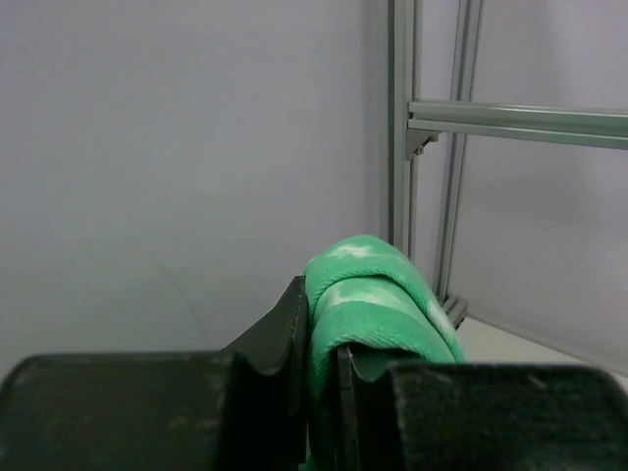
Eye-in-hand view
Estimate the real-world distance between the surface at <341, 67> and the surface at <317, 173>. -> The distance is about 11.4 centimetres.
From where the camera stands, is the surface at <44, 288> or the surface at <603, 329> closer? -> The surface at <44, 288> is closer to the camera.
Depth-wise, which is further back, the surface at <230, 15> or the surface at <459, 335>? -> The surface at <459, 335> is further away.
